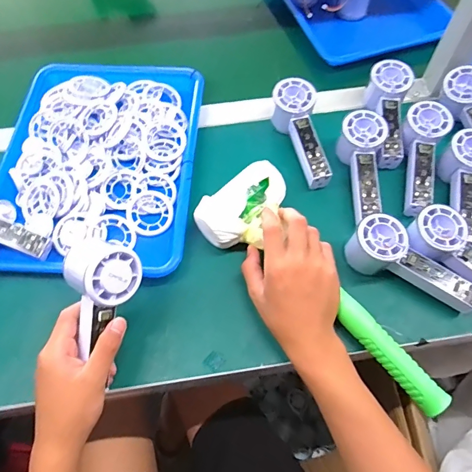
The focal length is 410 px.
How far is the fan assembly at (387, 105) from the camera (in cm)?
58.0
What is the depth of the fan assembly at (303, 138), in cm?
56.7
